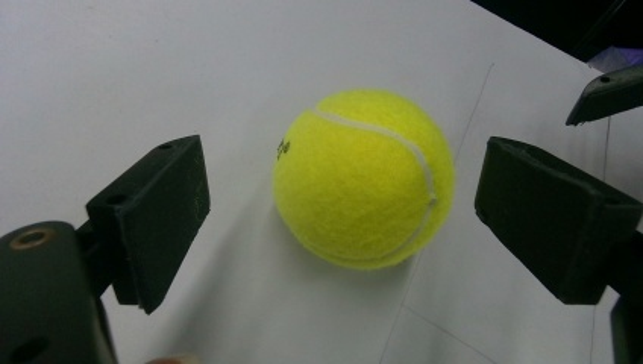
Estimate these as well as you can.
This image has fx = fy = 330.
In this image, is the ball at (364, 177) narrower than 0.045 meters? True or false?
False.

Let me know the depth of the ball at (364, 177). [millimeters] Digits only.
94

